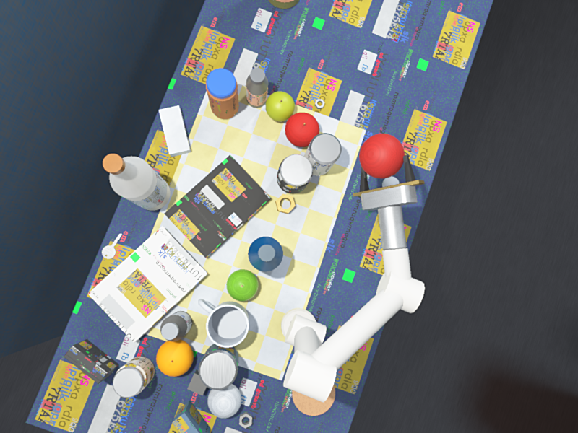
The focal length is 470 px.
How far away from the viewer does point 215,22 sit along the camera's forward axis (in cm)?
108.6

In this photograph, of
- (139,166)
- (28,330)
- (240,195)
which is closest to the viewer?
(139,166)

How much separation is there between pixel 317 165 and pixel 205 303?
368 mm

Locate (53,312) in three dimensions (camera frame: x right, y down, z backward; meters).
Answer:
(-0.766, 0.312, -1.541)

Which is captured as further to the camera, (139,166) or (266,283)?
(266,283)

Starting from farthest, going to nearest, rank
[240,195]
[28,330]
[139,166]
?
1. [28,330]
2. [240,195]
3. [139,166]

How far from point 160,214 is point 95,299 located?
0.22m

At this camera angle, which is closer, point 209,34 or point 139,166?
point 139,166

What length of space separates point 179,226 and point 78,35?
1.624ft

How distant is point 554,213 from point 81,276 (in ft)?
6.44

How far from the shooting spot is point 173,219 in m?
1.01

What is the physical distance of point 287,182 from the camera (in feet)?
3.15

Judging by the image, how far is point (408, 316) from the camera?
6.514 feet

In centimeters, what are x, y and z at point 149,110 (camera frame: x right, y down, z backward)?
(-50.9, -38.7, -173.1)

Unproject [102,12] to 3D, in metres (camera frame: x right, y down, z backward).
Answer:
(-0.446, -0.489, -1.134)

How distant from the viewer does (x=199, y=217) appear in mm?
1013

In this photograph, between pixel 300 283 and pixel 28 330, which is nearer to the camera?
pixel 300 283

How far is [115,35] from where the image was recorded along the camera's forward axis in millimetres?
1245

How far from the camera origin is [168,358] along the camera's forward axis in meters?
0.93

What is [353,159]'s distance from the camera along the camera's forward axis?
107.7cm

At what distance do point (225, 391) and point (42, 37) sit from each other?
79.2 centimetres

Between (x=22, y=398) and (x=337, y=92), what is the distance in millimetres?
1682

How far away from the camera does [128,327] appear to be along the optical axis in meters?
0.97
